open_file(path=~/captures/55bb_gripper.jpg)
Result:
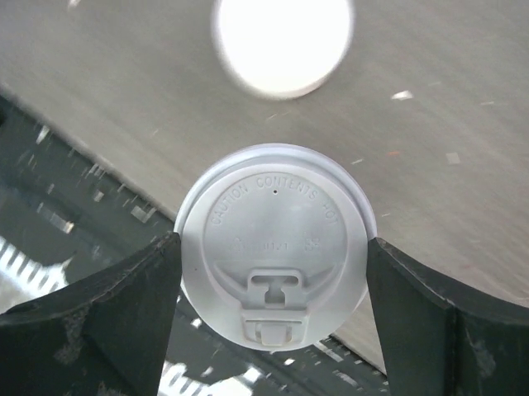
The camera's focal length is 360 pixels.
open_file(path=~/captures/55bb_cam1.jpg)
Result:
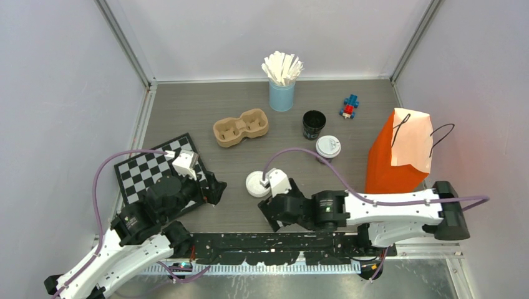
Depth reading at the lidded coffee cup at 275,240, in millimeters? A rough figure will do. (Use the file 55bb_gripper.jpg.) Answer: Around 142 millimetres.
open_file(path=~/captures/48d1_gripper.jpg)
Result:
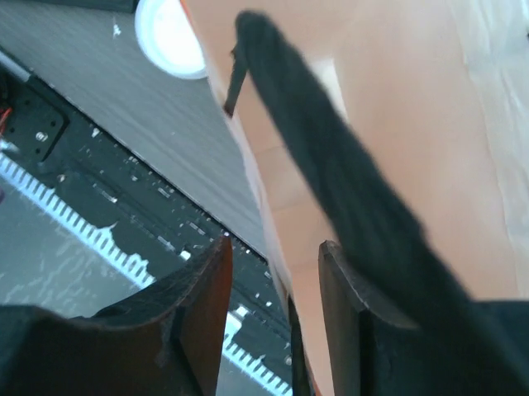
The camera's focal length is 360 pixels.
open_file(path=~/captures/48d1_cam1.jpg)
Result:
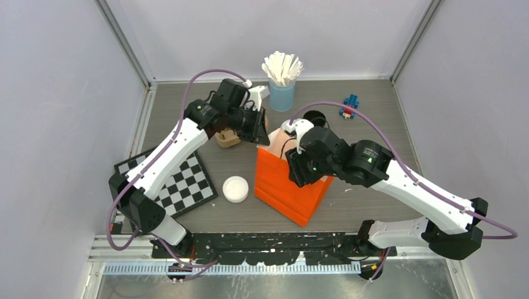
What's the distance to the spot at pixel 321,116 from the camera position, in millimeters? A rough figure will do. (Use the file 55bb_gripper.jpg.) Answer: Around 290 millimetres.
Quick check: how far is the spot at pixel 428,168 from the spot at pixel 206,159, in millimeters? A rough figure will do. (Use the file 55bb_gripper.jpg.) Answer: Around 183 millimetres.
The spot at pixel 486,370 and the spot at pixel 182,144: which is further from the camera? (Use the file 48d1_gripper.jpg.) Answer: The spot at pixel 182,144.
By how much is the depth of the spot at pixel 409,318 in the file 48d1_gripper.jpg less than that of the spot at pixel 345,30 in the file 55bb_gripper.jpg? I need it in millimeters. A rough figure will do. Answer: 176 millimetres.
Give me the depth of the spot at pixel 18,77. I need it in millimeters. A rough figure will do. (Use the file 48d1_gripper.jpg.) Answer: Around 433 millimetres.
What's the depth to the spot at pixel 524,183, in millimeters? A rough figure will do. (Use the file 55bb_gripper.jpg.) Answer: Around 276 millimetres.
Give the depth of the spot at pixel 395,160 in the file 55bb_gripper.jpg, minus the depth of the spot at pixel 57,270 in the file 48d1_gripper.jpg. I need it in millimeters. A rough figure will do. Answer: -180 millimetres.
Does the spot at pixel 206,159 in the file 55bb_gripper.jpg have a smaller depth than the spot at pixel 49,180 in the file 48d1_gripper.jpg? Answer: Yep.
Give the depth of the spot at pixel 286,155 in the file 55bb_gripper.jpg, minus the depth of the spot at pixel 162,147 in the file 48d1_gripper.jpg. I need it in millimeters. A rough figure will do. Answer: -277 millimetres.
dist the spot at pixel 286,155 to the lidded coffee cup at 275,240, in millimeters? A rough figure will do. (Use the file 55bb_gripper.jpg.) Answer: Around 33 millimetres.
